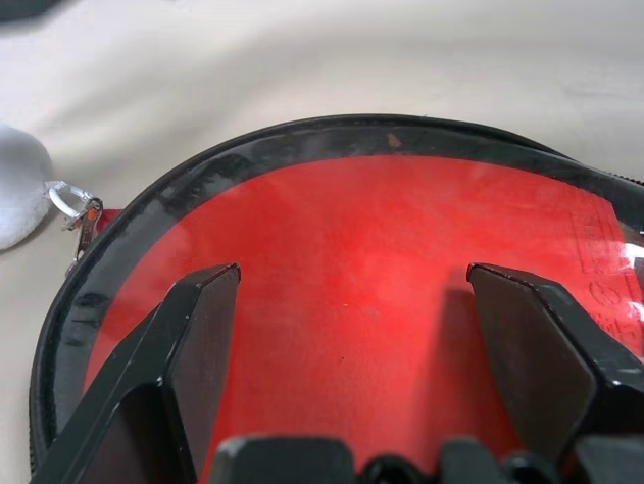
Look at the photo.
Operator: From the camera's point of view, is the spot at x=232, y=267 more than 20 cm away?
[A] Yes
[B] No
Robot: [B] No
Operator: I'd like the distance from the camera to the spot at x=499, y=347.
[A] 5 cm
[B] 9 cm
Robot: [B] 9 cm
Operator: So is the spot at x=397, y=381 further from the camera than 4.4 cm, would you say?
[A] Yes
[B] No
Robot: [A] Yes
Operator: Please compute the straight-line distance between the spot at x=82, y=331 and the spot at x=356, y=417.
[A] 4 cm
[B] 15 cm
[C] 2 cm
[D] 8 cm
Robot: [D] 8 cm
